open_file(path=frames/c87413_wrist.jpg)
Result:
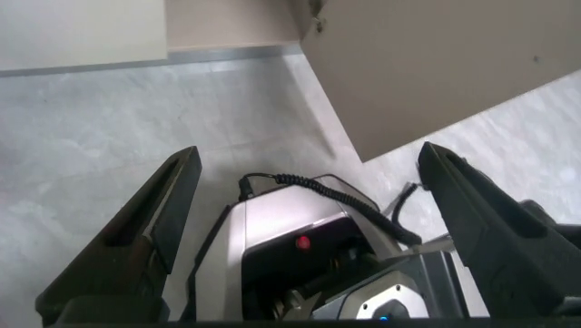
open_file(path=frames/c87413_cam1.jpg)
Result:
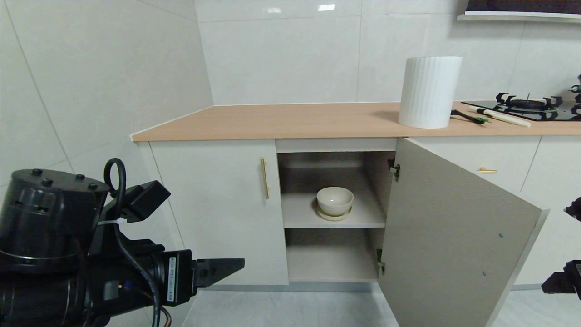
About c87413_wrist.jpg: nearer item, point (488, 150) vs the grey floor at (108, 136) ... the grey floor at (108, 136)
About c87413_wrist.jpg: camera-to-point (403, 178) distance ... 103.9 centimetres
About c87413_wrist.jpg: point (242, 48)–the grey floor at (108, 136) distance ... 40.7 centimetres
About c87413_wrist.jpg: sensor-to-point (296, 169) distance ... 89.5 centimetres
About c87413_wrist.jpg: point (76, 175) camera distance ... 68.9 centimetres
